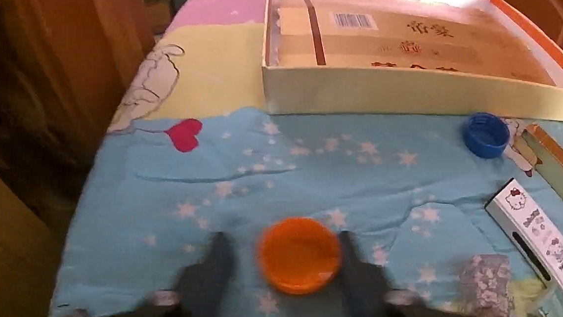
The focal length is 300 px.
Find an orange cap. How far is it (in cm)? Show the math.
Pixel: (299, 249)
Opposite edges: (299, 217), (299, 294)
Apparent span = 294 − 217 = 77 px
Real span ≈ 3.0 cm
Distance = focal length × real span / apparent span = 300 × 3.0 / 77 = 11.7 cm
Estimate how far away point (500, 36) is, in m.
0.258
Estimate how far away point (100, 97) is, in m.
0.184
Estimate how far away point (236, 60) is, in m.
0.217
